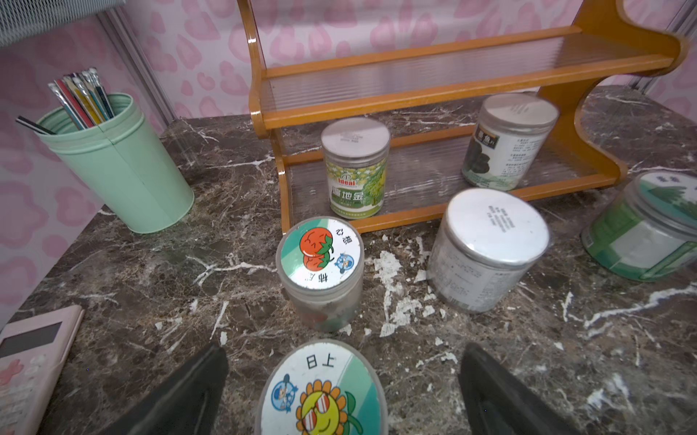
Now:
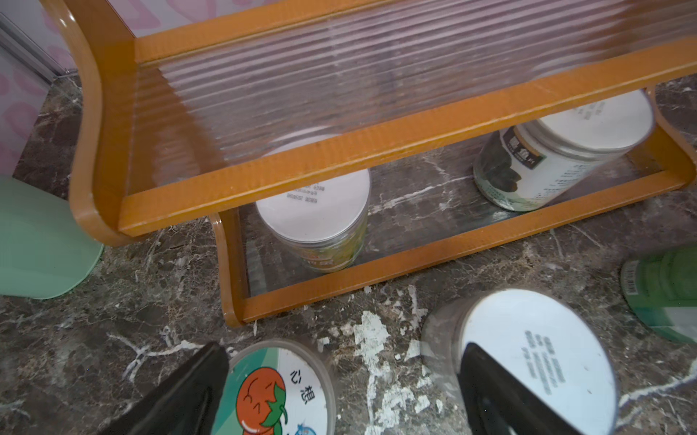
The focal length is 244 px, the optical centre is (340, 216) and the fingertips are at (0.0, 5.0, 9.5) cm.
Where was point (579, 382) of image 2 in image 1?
[524, 227]
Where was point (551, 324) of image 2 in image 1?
[505, 203]
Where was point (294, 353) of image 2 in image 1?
[339, 222]
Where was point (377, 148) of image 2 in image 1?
[395, 98]
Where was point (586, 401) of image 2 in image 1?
[528, 236]
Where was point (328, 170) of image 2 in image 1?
[370, 105]
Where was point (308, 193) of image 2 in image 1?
[353, 138]
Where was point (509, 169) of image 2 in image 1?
[481, 154]
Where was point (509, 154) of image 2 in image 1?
[479, 143]
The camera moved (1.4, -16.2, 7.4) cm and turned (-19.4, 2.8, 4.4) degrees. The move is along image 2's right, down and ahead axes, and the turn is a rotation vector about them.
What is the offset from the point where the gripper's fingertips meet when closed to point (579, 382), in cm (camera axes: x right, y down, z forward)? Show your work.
Same point in image 1: (524, 227)
Lens distortion: small
Without the rotation = (524, 227) rotated by (19.4, -2.8, -4.4) degrees = (512, 129)
Parallax in y = 129 − 382 = -253 px
Pixels from centre = 129 − 216 = -87 px
Depth = (focal length × move down − pixels from centre × move ahead) / parallax = (244 × (-16.2) − (-87) × 7.4) / (-253) = (-3952.8 − (-643.8)) / (-253) = -3309 / (-253) = 13.1 cm
Right of the camera ≈ 12.9 cm
Down from the camera ≈ 8.3 cm
From the fingertips = (right, down, depth) − fingertips = (12.9, 8.3, 13.1) − (0.0, 5.0, 9.5) = (12.9, 3.3, 3.6) cm
Would closing now pinch that exact spot? no
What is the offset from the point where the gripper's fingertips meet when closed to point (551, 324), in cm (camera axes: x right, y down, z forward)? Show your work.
Same point in image 1: (505, 203)
Lens distortion: small
Without the rotation = (505, 203) rotated by (19.4, -2.8, -4.4) degrees = (497, 104)
Parallax in y = 104 − 324 = -220 px
Pixels from centre = 104 − 216 = -112 px
Depth = (focal length × move down − pixels from centre × move ahead) / parallax = (244 × (-16.2) − (-112) × 7.4) / (-220) = (-3952.8 − (-828.8)) / (-220) = -3124 / (-220) = 14.2 cm
Right of the camera ≈ 12.3 cm
Down from the camera ≈ 5.9 cm
From the fingertips = (right, down, depth) − fingertips = (12.3, 5.9, 14.2) − (0.0, 5.0, 9.5) = (12.3, 0.9, 4.7) cm
Would closing now pinch that exact spot? no
